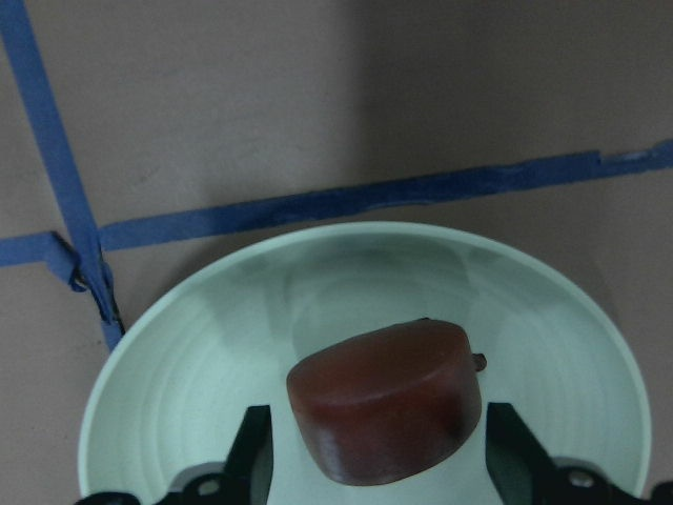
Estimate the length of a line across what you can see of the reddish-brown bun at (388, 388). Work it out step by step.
Physical size ≈ 4.6 cm
Opposite edges: (368, 332), (420, 471)
Size in pixels = sqrt((420 - 368)^2 + (471 - 332)^2) = 148 px
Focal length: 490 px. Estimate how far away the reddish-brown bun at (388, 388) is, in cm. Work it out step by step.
Distance = focal length * physical size / size in pixels = 490 * 4.6 / 148 = 15.2 cm
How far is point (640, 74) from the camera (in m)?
0.153
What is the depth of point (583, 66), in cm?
15.2
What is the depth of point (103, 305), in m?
0.172
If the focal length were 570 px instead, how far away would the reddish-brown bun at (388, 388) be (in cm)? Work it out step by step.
Distance = focal length * physical size / size in pixels = 570 * 4.6 / 148 = 17.7 cm
